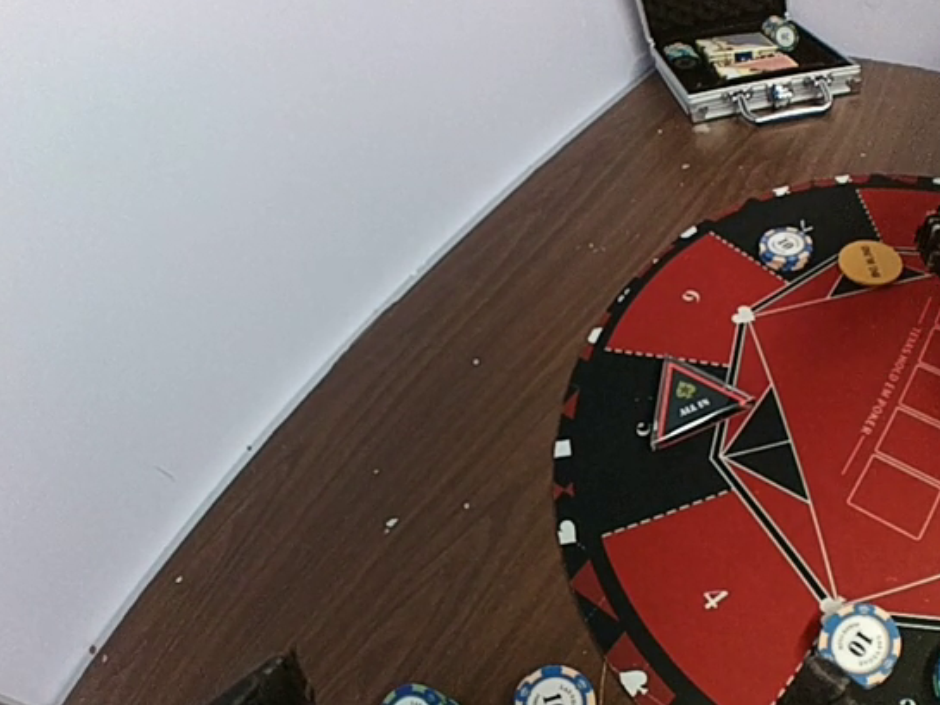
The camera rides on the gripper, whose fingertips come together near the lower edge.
**What translation of the gripper, in its own frame, lands the fingertips on the glossy blue-and-cream round poker chip located at column 552, row 700, in cm?**
0.4 right, 15.1 down and 10.9 forward

